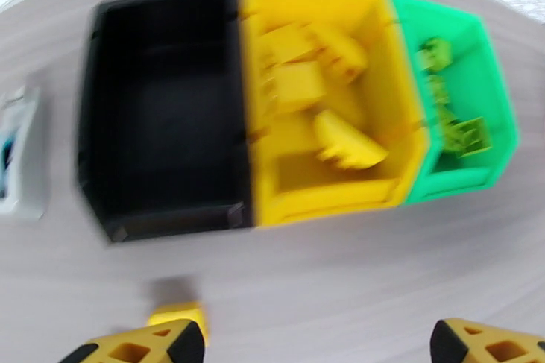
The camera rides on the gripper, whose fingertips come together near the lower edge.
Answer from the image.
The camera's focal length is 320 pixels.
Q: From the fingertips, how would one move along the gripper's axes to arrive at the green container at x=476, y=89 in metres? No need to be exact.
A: right 0.17 metres; up 0.05 metres; forward 0.23 metres
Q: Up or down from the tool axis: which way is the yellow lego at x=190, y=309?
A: down
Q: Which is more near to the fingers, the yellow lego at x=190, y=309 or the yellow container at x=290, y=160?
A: the yellow lego
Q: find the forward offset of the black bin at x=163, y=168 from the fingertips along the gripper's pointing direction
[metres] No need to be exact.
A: 0.16 metres
